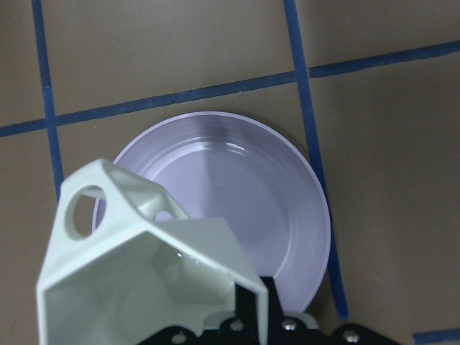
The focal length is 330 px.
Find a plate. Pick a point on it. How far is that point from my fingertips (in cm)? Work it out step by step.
Where the fingertips would meet: at (257, 293), depth ≈ 16.0 cm
Plate: at (228, 168), depth ≈ 29.2 cm
Ahead = object depth − fingertip depth = 29.2 − 16.0 = 13.2 cm
Right of the fingertips ≈ -1.6 cm
Down from the fingertips ≈ -6.1 cm
Distance = √(ahead² + right² + down²) = √(13.2² + (-1.6)² + (-6.1)²) = 14.6 cm
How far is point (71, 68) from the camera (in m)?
0.312
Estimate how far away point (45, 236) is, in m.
0.317
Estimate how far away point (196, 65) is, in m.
0.300
